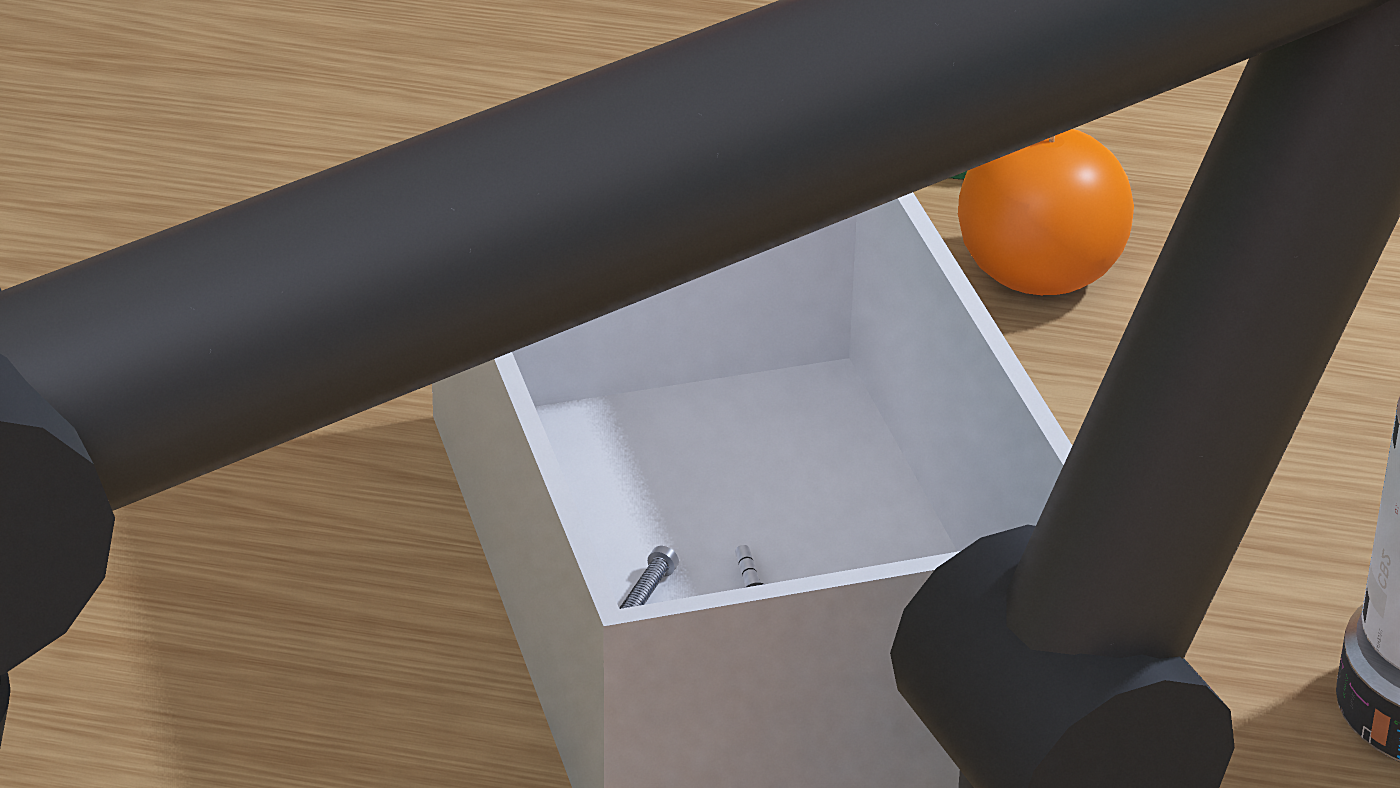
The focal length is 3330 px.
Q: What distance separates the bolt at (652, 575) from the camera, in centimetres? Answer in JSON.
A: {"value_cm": 137.4}
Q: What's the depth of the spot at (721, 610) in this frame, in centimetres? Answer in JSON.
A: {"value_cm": 119.0}
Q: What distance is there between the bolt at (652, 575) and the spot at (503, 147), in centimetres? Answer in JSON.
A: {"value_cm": 52.2}
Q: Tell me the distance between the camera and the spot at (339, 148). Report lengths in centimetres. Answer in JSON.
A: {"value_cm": 166.6}
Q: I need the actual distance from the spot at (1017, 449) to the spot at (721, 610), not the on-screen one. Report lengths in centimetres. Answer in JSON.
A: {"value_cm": 17.6}
